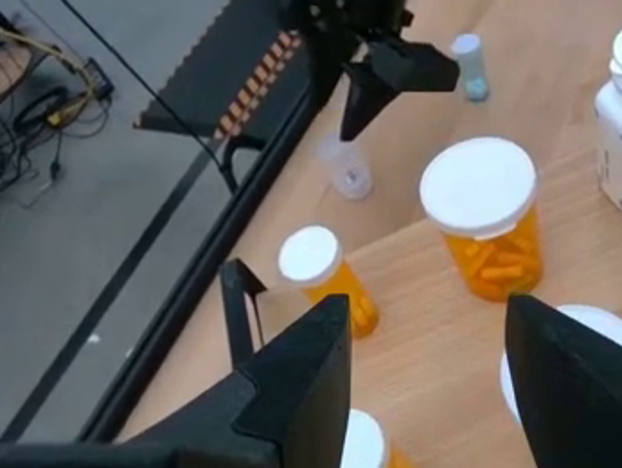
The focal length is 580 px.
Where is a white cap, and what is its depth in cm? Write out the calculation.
Location: (480, 177)
Endpoints: (421, 188), (534, 188)
Apparent size = 534 - 421 = 113 px
Real size ≈ 4.4 cm
Depth = focal length * real size / apparent size = 580 * 4.4 / 113 = 22.6 cm
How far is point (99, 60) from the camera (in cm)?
279.7
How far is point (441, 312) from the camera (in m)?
0.273
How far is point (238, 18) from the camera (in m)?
2.539
